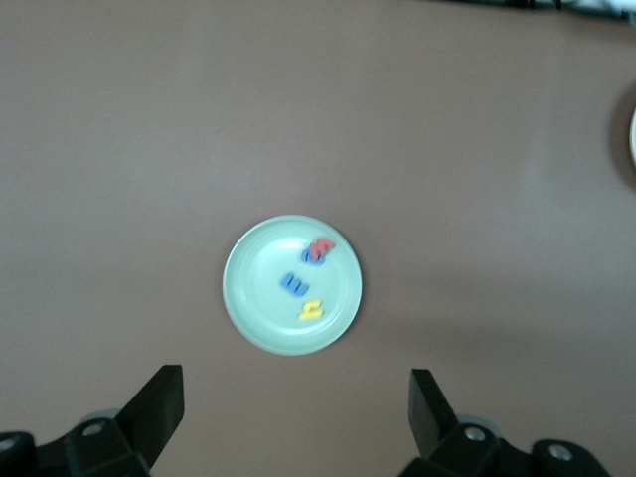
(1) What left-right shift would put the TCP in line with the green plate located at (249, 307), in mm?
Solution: left by 96 millimetres
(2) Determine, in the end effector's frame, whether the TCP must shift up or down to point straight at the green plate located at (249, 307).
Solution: down
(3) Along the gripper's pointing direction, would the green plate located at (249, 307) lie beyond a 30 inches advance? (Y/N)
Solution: N
